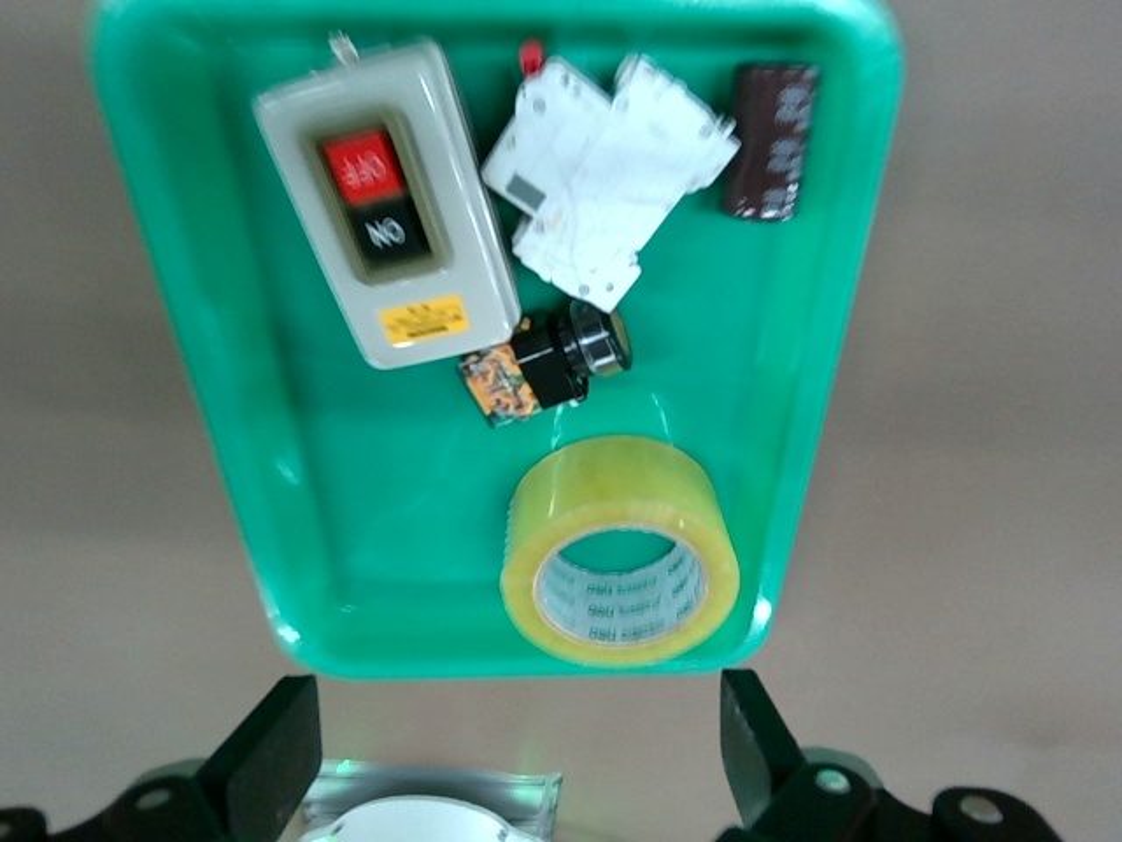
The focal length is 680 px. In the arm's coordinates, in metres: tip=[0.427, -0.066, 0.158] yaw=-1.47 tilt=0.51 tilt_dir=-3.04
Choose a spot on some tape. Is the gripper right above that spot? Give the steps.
Tape: at (637, 614)
Going straight down, the gripper lands at: (539, 388)
Offset right in the picture ≈ 0.047 m
Offset up in the picture ≈ -0.136 m
Picture right, in the arm's axes = (cos(yaw), sin(yaw)) = (cos(-1.47), sin(-1.47)) = (0.101, -0.995)
Picture up, in the arm's axes = (-sin(yaw), cos(yaw)) = (0.995, 0.101)
Move = offset right × picture right + offset up × picture up = 0.047 × (0.101, -0.995) + (-0.136) × (0.995, 0.101) = (-0.131, -0.061) m
Target = tip + move = (0.427, -0.066) + (-0.131, -0.061) = (0.296, -0.127) m
Length of the move = √((-0.131)² + (-0.061)²) = 0.145 m
Lined up (within 0.02 m)? 0.145 ≥ 0.02, so no
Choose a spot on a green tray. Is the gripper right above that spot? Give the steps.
Green tray: at (372, 483)
Going straight down, the gripper lands at: (539, 388)
Offset right in the picture ≈ -0.088 m
Offset up in the picture ≈ -0.071 m
Picture right, in the arm's axes = (cos(yaw), sin(yaw)) = (cos(-1.47), sin(-1.47)) = (0.101, -0.995)
Picture up, in the arm's axes = (-sin(yaw), cos(yaw)) = (0.995, 0.101)
Move = offset right × picture right + offset up × picture up = -0.088 × (0.101, -0.995) + (-0.071) × (0.995, 0.101) = (-0.080, 0.080) m
Target = tip + move = (0.427, -0.066) + (-0.080, 0.080) = (0.347, 0.014) m
Length of the move = √((-0.080)² + 0.080²) = 0.113 m
Lined up (within 0.02 m)? 0.113 ≥ 0.02, so no
